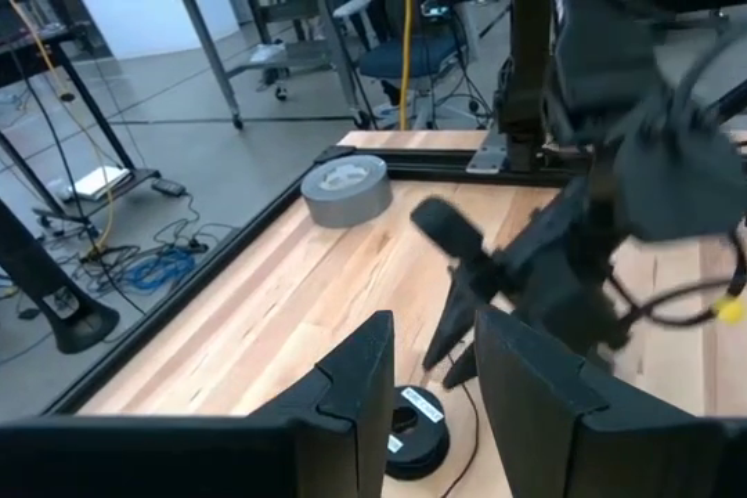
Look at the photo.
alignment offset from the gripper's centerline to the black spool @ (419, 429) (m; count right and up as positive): [0.012, -0.201]
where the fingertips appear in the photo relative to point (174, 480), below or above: above
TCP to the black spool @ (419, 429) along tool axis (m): 0.194
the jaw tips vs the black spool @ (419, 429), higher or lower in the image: higher
